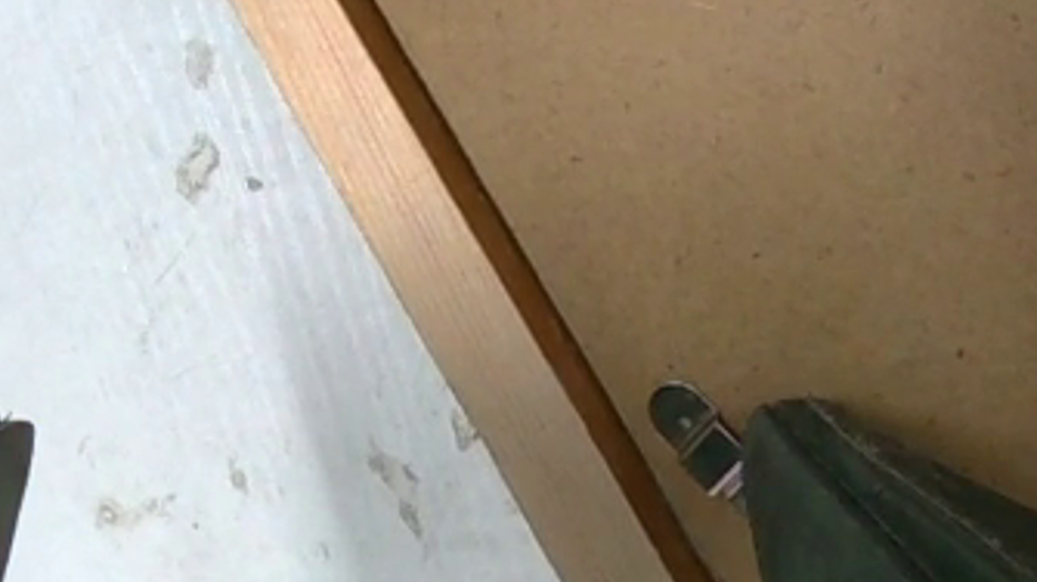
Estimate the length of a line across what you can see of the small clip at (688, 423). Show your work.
Actual size ≈ 1.5 cm
Opposite edges: (660, 385), (738, 489)
Size in the image = √((738 - 660)² + (489 - 385)²) = 130 px
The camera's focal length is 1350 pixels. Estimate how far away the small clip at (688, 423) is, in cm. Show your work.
Distance = focal length · actual size / size in the image = 1350 · 1.5 / 130 = 15.6 cm
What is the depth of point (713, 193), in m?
0.15
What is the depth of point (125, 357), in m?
0.23
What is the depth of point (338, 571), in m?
0.21
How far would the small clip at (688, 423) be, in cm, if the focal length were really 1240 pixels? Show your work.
Distance = focal length · actual size / size in the image = 1240 · 1.5 / 130 = 14.3 cm
